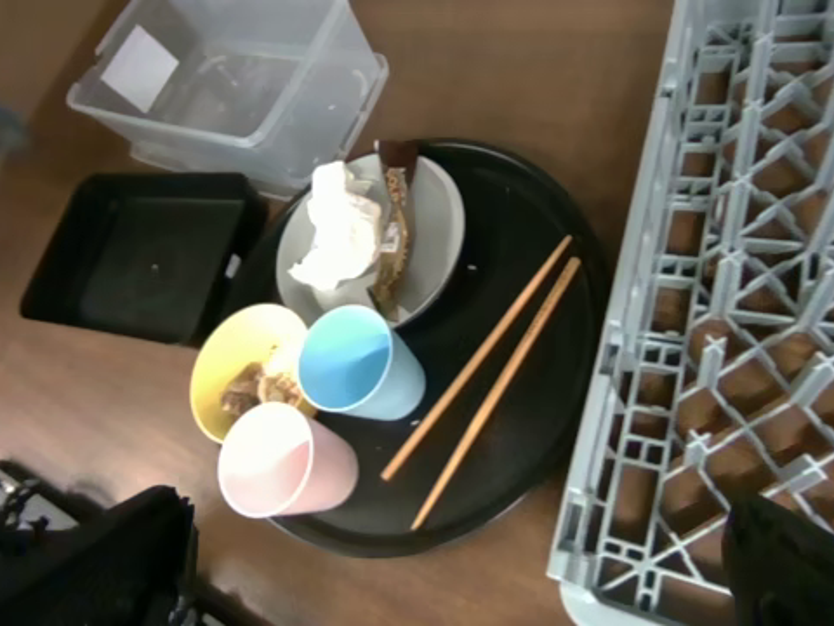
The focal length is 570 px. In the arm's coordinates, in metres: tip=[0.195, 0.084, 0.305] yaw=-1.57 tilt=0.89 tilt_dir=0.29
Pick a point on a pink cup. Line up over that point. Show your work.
Pink cup: at (273, 468)
Where the gripper would land: (611, 547)
Offset right in the picture: about -0.229 m
Offset up in the picture: about 0.052 m
Picture right, in the arm's axes = (cos(yaw), sin(yaw)) = (cos(-1.57), sin(-1.57)) = (0.001, -1.000)
Picture up, in the arm's axes = (-sin(yaw), cos(yaw)) = (1.000, 0.001)
Move = offset right * picture right + offset up * picture up = -0.229 * (0.001, -1.000) + 0.052 * (1.000, 0.001) = (0.052, 0.229) m
Target = tip + move = (0.195, 0.084) + (0.052, 0.229) = (0.247, 0.313) m
Distance to move = sqrt(0.052^2 + 0.229^2) = 0.235 m
Already lined up (within 0.02 m)? 0.235 >= 0.02, so no
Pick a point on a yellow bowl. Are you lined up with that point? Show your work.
Yellow bowl: at (261, 332)
Where the gripper would land: (611, 547)
Offset right in the picture: about -0.283 m
Offset up in the picture: about 0.176 m
Picture right, in the arm's axes = (cos(yaw), sin(yaw)) = (cos(-1.57), sin(-1.57)) = (0.001, -1.000)
Picture up, in the arm's axes = (-sin(yaw), cos(yaw)) = (1.000, 0.001)
Move = offset right * picture right + offset up * picture up = -0.283 * (0.001, -1.000) + 0.176 * (1.000, 0.001) = (0.176, 0.283) m
Target = tip + move = (0.195, 0.084) + (0.176, 0.283) = (0.371, 0.367) m
Distance to move = sqrt(0.176^2 + 0.283^2) = 0.333 m
Lined up (within 0.02 m)? 0.333 >= 0.02, so no
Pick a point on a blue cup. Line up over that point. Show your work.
Blue cup: at (355, 374)
Where the gripper would land: (611, 547)
Offset right in the picture: about -0.178 m
Offset up in the picture: about 0.124 m
Picture right, in the arm's axes = (cos(yaw), sin(yaw)) = (cos(-1.57), sin(-1.57)) = (0.001, -1.000)
Picture up, in the arm's axes = (-sin(yaw), cos(yaw)) = (1.000, 0.001)
Move = offset right * picture right + offset up * picture up = -0.178 * (0.001, -1.000) + 0.124 * (1.000, 0.001) = (0.124, 0.178) m
Target = tip + move = (0.195, 0.084) + (0.124, 0.178) = (0.319, 0.262) m
Distance to move = sqrt(0.124^2 + 0.178^2) = 0.217 m
Already lined up (within 0.02 m)? 0.217 >= 0.02, so no
